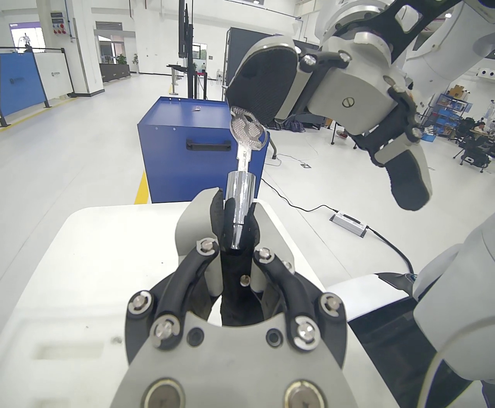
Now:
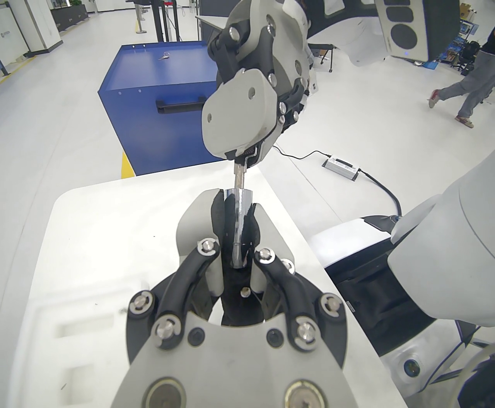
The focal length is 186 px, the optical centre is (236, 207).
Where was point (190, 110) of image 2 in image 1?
[216, 150]
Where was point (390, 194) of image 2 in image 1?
[400, 253]
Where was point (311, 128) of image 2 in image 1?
[318, 185]
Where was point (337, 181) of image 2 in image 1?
[345, 236]
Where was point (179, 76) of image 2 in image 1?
[209, 123]
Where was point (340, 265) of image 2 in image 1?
[356, 324]
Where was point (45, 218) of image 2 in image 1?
[47, 238]
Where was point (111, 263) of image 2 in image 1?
[111, 285]
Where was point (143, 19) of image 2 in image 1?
[177, 84]
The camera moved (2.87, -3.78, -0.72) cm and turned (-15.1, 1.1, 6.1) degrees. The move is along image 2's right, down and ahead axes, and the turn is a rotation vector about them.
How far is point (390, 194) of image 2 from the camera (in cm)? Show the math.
Match in image 1: (400, 253)
Lens distortion: too large to triangulate
Estimated depth ~ 144.4 cm
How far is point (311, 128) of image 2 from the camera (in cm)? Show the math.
Match in image 1: (318, 185)
Lens distortion: small
Corrected for the turn = (318, 185) rotated by (15.1, -1.1, -6.1) degrees = (314, 124)
Disparity in y = 124 - 128 = -4 px, too small to triangulate
Estimated depth ~ 203.7 cm
